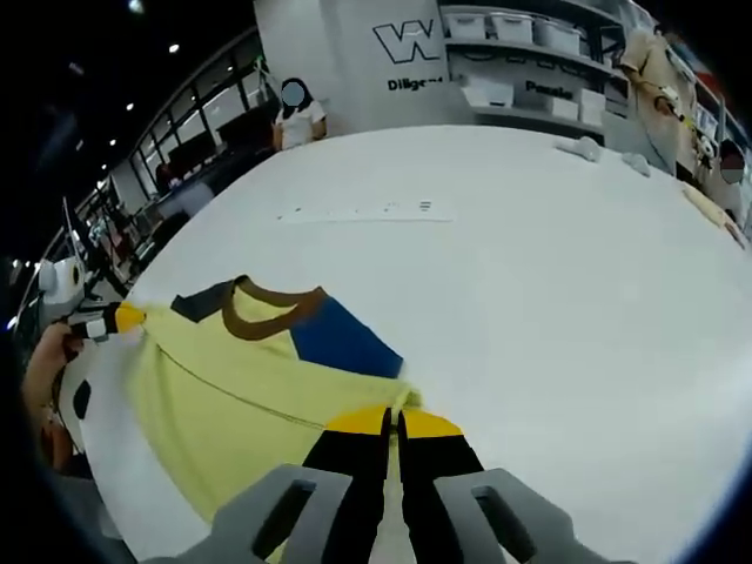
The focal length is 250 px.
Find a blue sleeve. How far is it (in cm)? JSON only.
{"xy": [333, 340], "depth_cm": 18.2}
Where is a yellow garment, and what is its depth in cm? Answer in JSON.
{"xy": [228, 410], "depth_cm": 14.9}
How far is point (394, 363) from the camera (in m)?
0.161
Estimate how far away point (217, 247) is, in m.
0.348
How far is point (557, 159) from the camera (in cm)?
38.8
